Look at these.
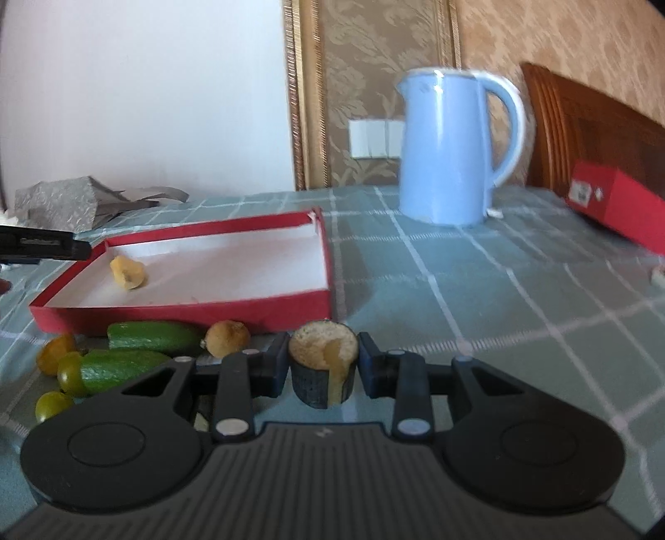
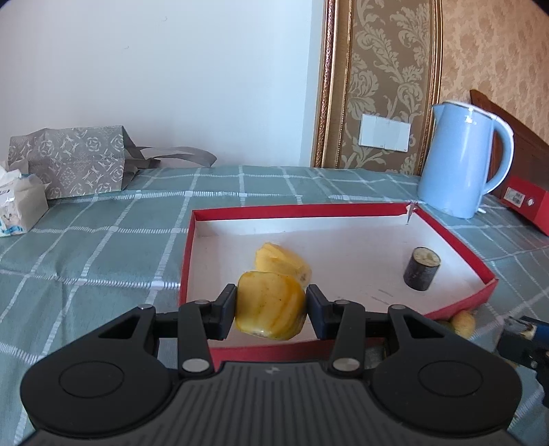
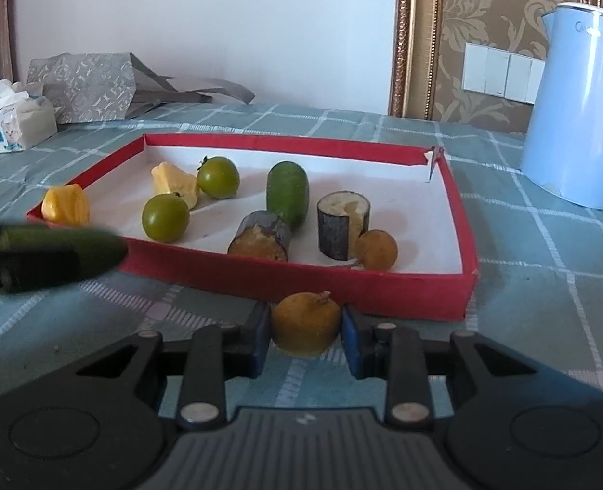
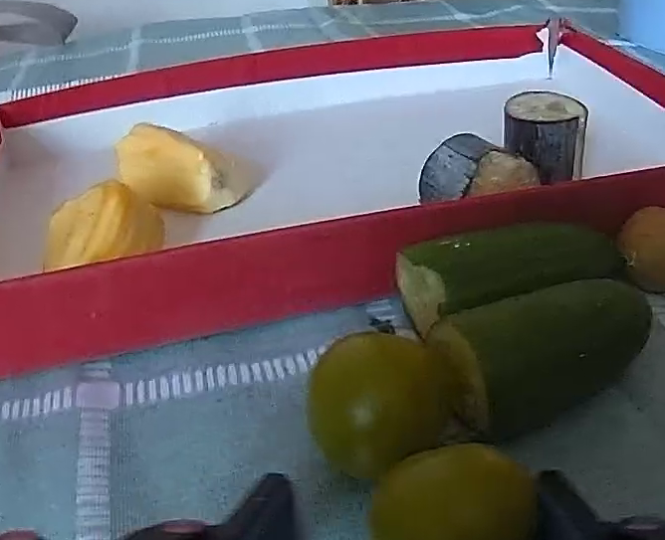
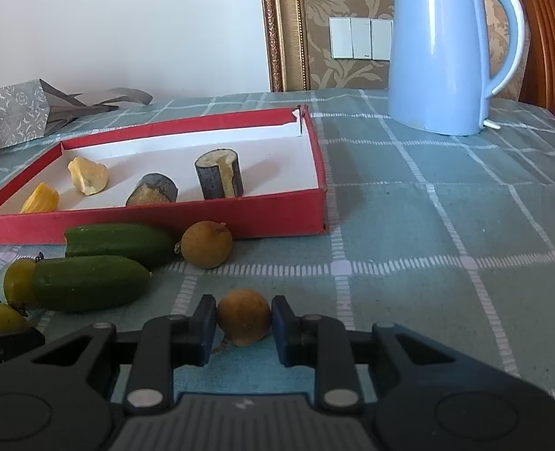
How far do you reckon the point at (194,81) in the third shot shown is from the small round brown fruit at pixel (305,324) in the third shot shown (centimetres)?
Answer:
62.1 cm
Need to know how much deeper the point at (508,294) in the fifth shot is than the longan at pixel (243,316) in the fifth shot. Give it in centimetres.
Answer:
3.7 cm
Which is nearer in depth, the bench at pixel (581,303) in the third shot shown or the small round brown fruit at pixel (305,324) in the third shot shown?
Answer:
the small round brown fruit
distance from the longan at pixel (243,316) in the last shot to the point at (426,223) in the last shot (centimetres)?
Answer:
16.6 cm
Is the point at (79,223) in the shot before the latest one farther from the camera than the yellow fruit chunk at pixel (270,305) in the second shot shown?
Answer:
yes
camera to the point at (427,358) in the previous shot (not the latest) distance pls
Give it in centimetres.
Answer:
17.0 cm
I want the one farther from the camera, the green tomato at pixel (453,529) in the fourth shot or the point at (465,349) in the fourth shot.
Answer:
the point at (465,349) in the fourth shot
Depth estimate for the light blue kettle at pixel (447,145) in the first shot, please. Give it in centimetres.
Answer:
39.5 cm
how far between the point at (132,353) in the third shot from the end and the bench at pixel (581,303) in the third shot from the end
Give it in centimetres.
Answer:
26.8 cm
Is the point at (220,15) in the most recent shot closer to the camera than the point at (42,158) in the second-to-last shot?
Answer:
no
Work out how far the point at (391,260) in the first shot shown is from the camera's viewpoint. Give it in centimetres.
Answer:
33.7 cm
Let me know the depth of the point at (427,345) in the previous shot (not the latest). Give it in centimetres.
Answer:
17.7 cm
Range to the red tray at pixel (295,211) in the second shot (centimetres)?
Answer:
31.7 cm
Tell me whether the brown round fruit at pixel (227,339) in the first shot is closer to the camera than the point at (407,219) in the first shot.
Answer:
yes
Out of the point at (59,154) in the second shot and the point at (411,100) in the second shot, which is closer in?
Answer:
the point at (59,154) in the second shot
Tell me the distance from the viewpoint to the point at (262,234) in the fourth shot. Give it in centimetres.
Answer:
21.1 cm
